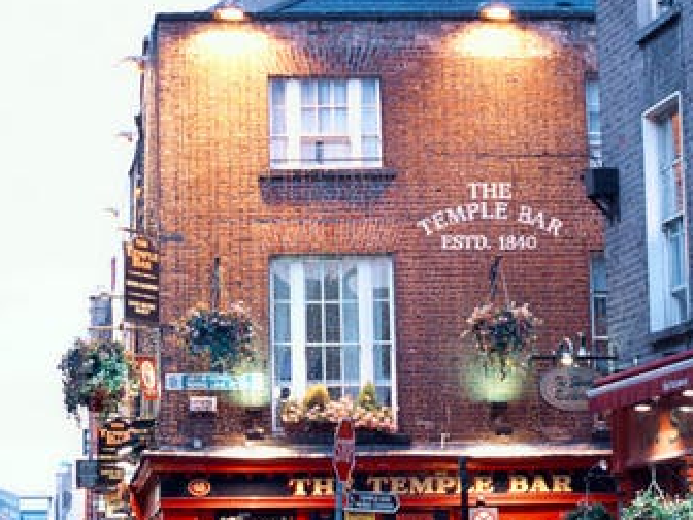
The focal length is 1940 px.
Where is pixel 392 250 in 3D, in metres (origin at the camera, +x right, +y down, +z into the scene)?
(0.76, -0.15, 31.97)

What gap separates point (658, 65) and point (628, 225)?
2010 mm

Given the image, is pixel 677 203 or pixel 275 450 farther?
pixel 275 450

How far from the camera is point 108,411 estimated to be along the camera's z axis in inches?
1387

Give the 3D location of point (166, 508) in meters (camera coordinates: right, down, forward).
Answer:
(-2.87, 3.96, 30.68)

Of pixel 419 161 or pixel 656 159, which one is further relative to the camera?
pixel 419 161

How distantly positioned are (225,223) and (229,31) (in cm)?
316

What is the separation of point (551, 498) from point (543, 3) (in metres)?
9.36

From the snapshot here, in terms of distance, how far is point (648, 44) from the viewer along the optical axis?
22.0 metres

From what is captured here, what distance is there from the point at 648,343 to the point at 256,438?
416 inches

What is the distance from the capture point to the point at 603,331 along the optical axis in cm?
3233

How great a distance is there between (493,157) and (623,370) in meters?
10.3

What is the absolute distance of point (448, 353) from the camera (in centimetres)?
3173

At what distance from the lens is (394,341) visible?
104 feet

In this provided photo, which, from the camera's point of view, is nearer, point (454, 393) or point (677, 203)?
point (677, 203)

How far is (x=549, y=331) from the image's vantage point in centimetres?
3196

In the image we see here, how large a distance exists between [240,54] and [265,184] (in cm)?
218

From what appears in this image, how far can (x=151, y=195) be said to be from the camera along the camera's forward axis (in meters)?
33.0

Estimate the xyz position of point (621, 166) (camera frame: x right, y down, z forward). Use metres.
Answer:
(3.18, -1.09, 22.77)

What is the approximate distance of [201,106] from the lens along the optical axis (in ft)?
104

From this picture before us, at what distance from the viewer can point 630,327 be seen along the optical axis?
74.1 feet
